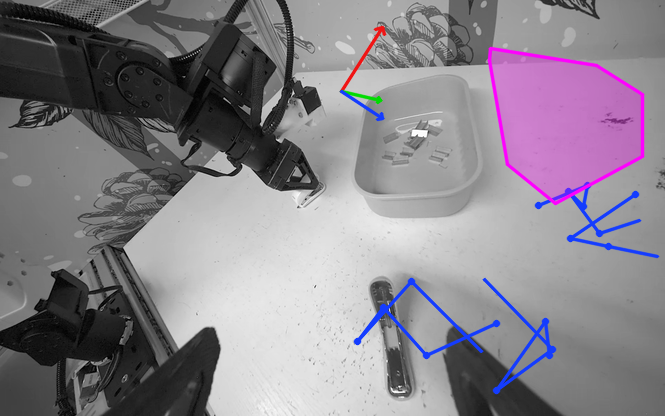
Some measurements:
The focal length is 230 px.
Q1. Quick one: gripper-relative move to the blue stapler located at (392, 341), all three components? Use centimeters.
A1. Right by 7.0 centimeters, down by 15.6 centimeters, forward by 10.5 centimeters.

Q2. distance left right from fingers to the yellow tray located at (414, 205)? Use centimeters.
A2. Right by 11.0 centimeters.

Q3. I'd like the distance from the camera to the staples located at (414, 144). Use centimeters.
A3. 40.7 centimeters.

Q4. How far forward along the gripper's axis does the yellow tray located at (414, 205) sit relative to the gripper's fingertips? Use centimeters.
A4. 20.4 centimeters.

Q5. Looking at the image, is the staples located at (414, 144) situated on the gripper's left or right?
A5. Right.

